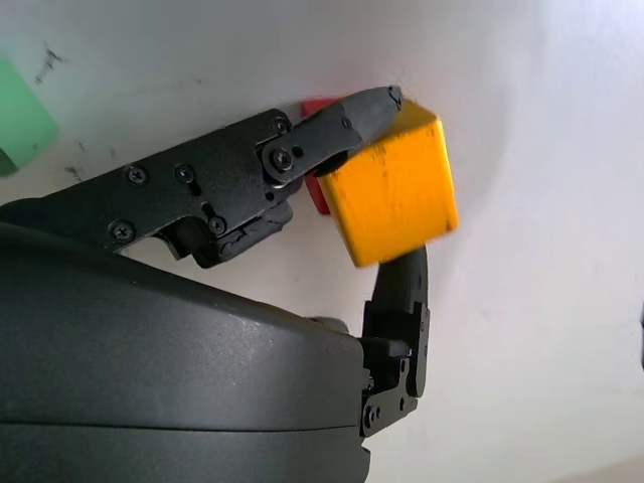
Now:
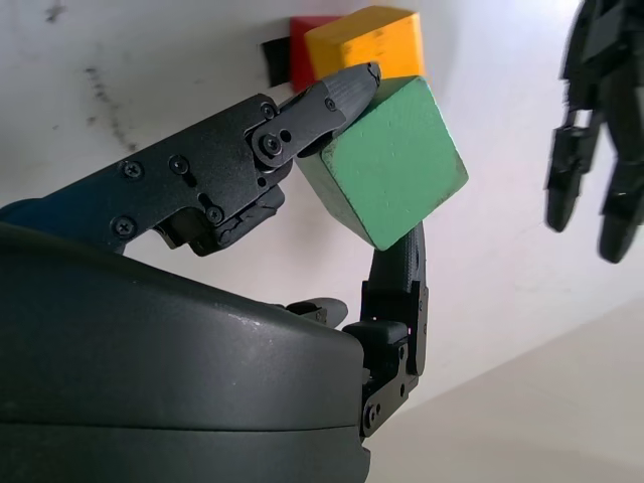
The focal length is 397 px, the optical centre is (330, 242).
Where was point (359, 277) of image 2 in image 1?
hidden
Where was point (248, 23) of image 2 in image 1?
[248, 110]
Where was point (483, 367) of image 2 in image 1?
[559, 470]
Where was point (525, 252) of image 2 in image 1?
[619, 348]
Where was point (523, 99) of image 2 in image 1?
[619, 175]
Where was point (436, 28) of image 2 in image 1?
[494, 100]
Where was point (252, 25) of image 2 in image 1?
[253, 112]
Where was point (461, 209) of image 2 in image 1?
[529, 303]
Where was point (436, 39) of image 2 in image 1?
[494, 112]
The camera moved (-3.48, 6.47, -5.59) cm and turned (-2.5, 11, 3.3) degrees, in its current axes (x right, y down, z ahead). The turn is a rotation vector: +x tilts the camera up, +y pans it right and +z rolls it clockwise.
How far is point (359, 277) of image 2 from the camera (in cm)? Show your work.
In image 1: hidden, so can't triangulate
Depth ≈ 42.9 cm
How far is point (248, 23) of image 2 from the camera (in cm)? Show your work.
In image 1: (248, 110)
Lens distortion: small
With the camera's turn undone = (248, 110) rotated by (2.5, -11, -3.3) degrees = (153, 89)
Disparity in x = 153 − 248 = -95 px
Pixels from centre = 153 − 330 = -177 px
Depth = (focal length × move right − pixels from centre × move ahead) ÷ disparity = (397 × (-3.48) − (-177) × (-5.59)) ÷ (-95) = (-1381.56 − 989.43) ÷ (-95) = -2370.99 ÷ (-95) = 25.0 cm
